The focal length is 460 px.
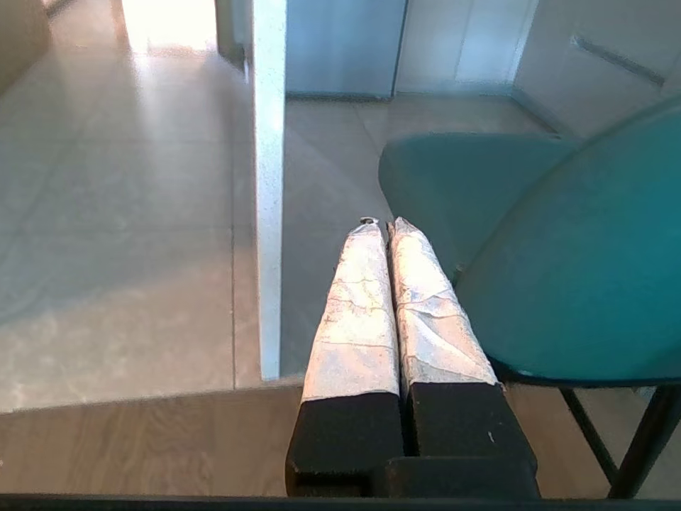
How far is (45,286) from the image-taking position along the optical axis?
1.170 metres

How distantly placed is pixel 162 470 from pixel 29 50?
237.2 centimetres

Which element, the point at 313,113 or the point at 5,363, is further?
the point at 313,113

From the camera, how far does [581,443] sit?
38.34 inches

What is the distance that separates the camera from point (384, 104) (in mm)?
2347

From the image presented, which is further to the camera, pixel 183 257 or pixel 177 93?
pixel 177 93

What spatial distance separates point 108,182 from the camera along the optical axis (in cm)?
156.6

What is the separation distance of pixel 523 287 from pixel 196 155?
1.630 m

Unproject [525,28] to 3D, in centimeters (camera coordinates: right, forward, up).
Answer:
(96.7, 239.1, 118.6)

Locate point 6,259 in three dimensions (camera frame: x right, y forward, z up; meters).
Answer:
(-0.898, 1.231, -0.011)

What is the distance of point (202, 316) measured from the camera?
3.788 ft

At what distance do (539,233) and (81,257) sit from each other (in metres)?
1.279

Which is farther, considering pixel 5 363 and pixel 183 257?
pixel 183 257

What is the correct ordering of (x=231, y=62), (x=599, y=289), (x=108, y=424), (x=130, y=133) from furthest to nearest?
(x=231, y=62) > (x=130, y=133) > (x=108, y=424) > (x=599, y=289)

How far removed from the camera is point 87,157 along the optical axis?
5.481ft

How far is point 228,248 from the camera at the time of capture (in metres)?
1.364

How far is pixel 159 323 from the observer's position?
3.670ft

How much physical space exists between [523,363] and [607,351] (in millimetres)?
66

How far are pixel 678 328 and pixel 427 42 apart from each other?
7.648 feet

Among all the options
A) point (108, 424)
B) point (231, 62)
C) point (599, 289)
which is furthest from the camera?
point (231, 62)

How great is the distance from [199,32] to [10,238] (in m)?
2.105

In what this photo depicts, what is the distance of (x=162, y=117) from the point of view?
1987 millimetres

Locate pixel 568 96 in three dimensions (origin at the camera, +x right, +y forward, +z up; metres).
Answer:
(1.077, 2.155, 0.750)
